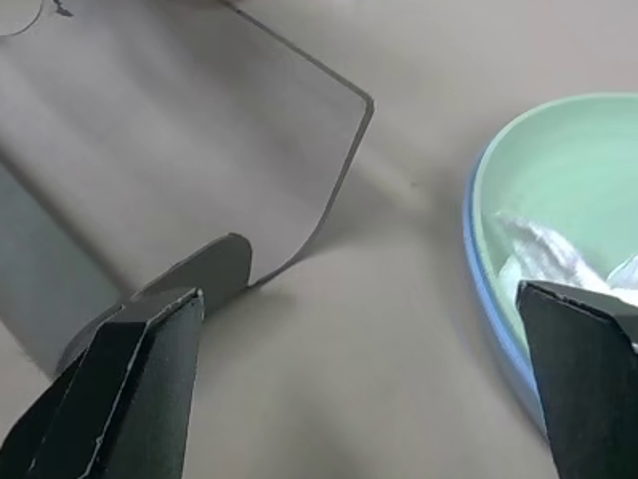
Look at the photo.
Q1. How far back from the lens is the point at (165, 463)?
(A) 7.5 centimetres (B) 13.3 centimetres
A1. A

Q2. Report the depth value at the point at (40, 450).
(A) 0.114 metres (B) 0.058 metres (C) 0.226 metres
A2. B

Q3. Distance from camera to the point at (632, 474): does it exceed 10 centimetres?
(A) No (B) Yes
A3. A

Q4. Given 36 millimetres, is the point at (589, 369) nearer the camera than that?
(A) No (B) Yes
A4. A

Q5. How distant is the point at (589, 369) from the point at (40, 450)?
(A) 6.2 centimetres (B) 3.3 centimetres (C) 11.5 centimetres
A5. A

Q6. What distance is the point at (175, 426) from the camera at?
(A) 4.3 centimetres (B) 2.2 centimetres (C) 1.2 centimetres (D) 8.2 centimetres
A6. D

